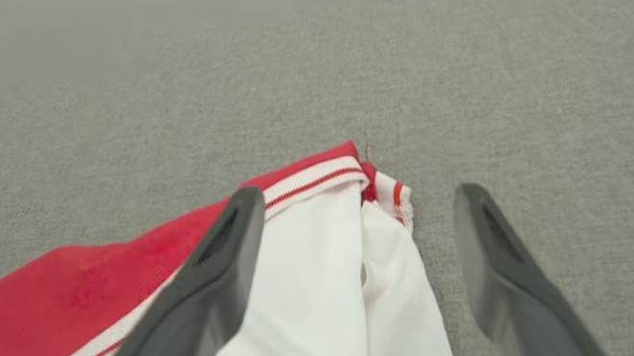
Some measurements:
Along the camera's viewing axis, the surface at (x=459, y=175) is 0.210 m out.
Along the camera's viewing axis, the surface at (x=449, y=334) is 0.171 m out.
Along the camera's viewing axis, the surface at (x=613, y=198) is 0.184 m out.
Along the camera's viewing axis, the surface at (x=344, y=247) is 0.172 m out.
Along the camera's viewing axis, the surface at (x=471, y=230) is 0.089 m out.
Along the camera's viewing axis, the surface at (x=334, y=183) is 0.187 m out.
